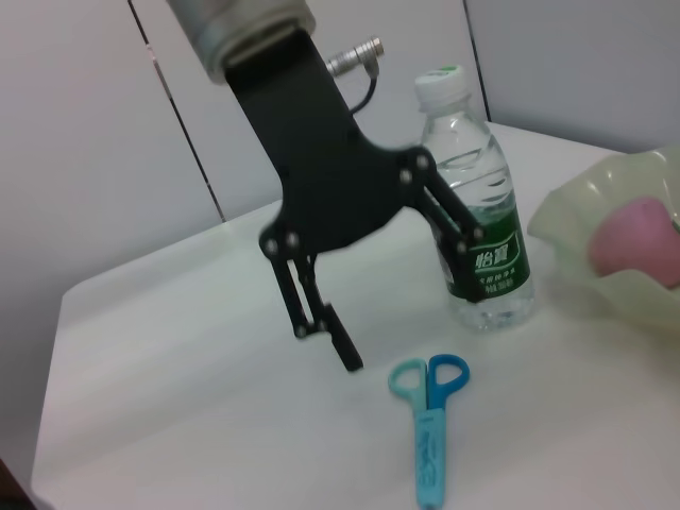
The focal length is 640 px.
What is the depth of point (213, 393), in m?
0.49
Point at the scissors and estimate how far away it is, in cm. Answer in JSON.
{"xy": [428, 397], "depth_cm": 40.6}
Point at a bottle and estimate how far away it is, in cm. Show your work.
Pixel: (465, 151)
Edge pixels: (445, 68), (497, 328)
Size in the image = sqrt((497 - 445)^2 + (328 - 68)^2) = 265 px
True size ≈ 17.9 cm
Distance from the camera = focal length * true size / size in the image = 640 * 17.9 / 265 = 43.2 cm
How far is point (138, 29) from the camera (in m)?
0.75
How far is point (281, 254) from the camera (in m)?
0.31
